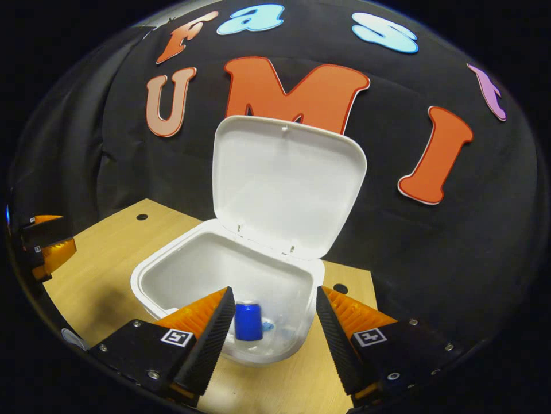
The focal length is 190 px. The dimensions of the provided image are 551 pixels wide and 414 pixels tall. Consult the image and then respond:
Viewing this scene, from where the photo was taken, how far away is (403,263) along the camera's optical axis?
0.508 m

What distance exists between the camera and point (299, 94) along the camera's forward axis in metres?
0.331

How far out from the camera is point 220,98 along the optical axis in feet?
1.253

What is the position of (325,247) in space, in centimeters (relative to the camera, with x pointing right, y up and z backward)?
(6.4, -5.8, -22.1)

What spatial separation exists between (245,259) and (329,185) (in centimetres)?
18.4

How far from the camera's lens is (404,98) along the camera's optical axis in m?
0.260

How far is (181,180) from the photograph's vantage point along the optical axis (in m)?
0.598

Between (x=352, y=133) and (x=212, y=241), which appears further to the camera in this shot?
(x=352, y=133)

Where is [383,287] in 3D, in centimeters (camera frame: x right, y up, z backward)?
(43.3, -36.2, -57.7)

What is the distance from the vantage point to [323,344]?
310 millimetres

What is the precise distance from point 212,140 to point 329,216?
1.366ft

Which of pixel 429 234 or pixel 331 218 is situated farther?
pixel 429 234

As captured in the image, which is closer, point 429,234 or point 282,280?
point 282,280

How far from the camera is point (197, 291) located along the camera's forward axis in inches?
10.30

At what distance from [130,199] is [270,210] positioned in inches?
31.67

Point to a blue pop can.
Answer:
(248, 322)

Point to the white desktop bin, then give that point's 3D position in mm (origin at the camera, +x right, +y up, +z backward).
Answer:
(175, 276), at (-138, -107, -209)

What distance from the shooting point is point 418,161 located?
0.337 m

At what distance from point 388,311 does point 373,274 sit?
256 mm
